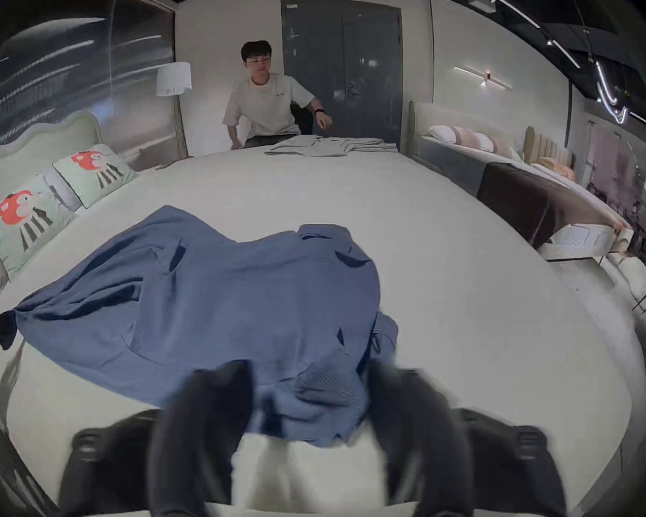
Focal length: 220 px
Which is nearer in depth, the surface at (266, 152) or the surface at (233, 300)?
Answer:
the surface at (233, 300)
Which is nearer in depth, the surface at (143, 130) or the surface at (215, 188)?
Answer:
the surface at (215, 188)
Which is nearer in depth, the surface at (160, 257) or the surface at (450, 162)?
Answer:
the surface at (160, 257)
Estimate the true distance between the surface at (494, 296) and the surface at (233, 300). Use m.
Answer:
0.302 metres
I want to know how far the surface at (494, 296) is from the camera. Use m.
Answer:
0.206 metres
